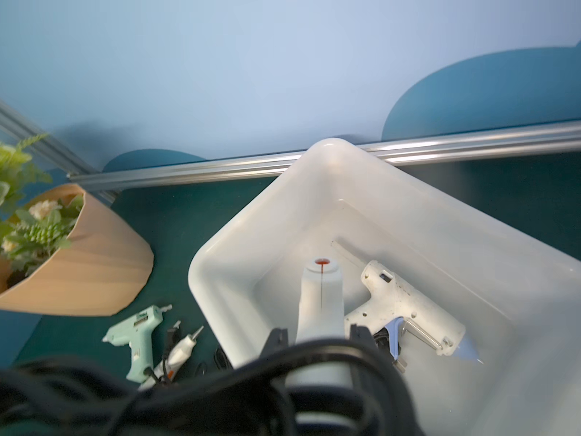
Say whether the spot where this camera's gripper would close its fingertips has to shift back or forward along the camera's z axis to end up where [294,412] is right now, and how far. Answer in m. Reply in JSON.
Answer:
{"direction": "back", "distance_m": 0.026}

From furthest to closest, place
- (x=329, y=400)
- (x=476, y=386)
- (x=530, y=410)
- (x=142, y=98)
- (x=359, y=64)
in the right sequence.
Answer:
(x=142, y=98) > (x=359, y=64) > (x=476, y=386) > (x=530, y=410) > (x=329, y=400)

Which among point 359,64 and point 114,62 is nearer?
point 359,64

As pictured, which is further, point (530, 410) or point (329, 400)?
point (530, 410)

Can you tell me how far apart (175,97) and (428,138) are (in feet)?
1.523

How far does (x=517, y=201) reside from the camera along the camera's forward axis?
37.7cm

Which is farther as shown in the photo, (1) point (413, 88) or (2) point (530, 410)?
(1) point (413, 88)

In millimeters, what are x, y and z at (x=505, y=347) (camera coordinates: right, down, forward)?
(272, 152, 294)

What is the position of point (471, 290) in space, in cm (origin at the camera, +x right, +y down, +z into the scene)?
(25.7, 9.6, 33.2)

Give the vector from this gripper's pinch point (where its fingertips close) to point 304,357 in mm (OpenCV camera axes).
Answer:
(-3, -5, -17)

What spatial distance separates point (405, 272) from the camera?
1.241 feet

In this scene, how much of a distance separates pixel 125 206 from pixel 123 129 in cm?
24.0

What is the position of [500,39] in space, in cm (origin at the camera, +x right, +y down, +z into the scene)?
(27.1, -21.3, 28.3)

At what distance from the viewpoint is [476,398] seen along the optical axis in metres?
0.282

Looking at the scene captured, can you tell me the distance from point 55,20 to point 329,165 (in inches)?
18.34

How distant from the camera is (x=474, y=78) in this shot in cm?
32.5

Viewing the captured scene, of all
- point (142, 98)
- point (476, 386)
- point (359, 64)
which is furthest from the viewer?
point (142, 98)

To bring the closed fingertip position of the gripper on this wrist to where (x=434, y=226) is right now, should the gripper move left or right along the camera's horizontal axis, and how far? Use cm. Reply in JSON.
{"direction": "right", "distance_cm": 18.5}

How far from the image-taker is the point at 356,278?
0.401 meters

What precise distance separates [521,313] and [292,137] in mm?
433

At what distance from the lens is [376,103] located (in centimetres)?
39.2

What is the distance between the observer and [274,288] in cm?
43.9

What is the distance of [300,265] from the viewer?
0.444 meters

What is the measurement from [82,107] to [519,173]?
0.850 metres

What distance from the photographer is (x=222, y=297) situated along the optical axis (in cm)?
35.6

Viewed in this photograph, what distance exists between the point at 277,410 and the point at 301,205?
1.215ft

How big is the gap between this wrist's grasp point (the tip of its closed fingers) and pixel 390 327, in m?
0.261
